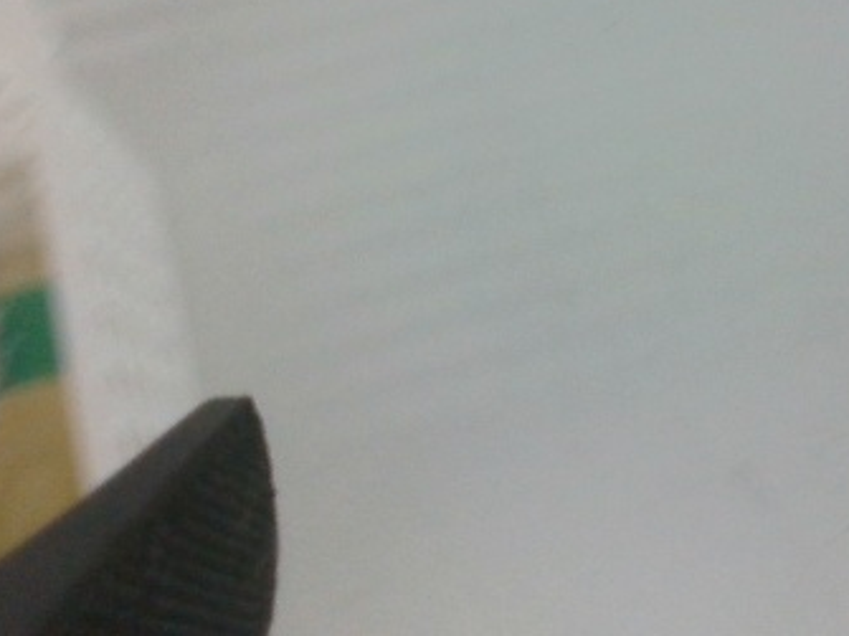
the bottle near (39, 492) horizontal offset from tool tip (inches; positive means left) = 6
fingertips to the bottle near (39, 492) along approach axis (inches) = 6
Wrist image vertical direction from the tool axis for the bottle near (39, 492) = down
